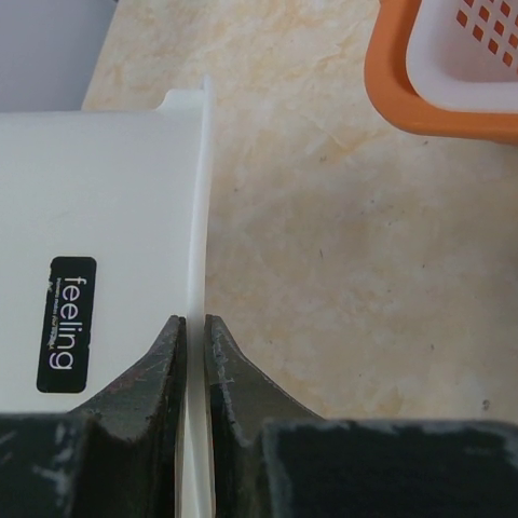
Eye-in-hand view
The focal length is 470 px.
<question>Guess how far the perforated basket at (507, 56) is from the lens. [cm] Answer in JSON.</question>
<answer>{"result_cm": 25.0}</answer>
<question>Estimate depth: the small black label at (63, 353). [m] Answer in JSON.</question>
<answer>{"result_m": 0.152}</answer>
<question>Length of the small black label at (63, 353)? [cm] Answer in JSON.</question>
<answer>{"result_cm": 4.5}</answer>
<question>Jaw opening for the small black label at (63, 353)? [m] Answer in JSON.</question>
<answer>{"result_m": 0.016}</answer>
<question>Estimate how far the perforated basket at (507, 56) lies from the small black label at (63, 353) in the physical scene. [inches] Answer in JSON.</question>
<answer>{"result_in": 10.7}</answer>
